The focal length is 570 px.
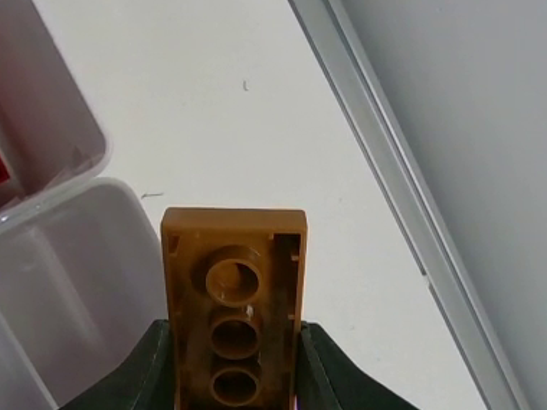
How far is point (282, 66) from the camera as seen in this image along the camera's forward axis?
369mm

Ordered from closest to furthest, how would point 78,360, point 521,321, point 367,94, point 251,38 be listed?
point 78,360
point 251,38
point 367,94
point 521,321

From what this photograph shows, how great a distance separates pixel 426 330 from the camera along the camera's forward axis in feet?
1.365

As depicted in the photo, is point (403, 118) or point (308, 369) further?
point (403, 118)

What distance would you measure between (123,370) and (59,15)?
0.248 metres

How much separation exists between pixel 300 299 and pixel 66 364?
0.187m

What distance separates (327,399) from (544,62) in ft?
1.021

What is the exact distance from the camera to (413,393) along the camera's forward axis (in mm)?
403

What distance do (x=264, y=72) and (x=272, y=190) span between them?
0.074m

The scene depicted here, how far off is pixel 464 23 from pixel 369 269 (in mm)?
167

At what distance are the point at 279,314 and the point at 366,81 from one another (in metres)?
0.319

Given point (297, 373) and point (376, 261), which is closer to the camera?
point (297, 373)

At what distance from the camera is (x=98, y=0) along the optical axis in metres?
0.310

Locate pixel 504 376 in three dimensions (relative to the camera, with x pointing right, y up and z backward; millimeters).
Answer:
(194, -144, -471)

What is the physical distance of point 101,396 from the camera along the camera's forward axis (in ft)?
0.297

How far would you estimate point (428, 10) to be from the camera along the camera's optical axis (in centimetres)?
38.0

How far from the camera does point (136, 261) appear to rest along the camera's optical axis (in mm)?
207

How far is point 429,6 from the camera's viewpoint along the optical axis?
0.377 metres

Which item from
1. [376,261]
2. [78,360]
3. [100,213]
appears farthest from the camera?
[376,261]

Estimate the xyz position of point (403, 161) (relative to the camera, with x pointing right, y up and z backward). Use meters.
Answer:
(0.097, 0.032, -0.432)

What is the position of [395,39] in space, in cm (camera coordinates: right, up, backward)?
(8.4, 11.4, -40.7)

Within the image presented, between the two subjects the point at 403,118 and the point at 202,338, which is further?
the point at 403,118

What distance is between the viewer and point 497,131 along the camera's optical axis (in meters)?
0.388
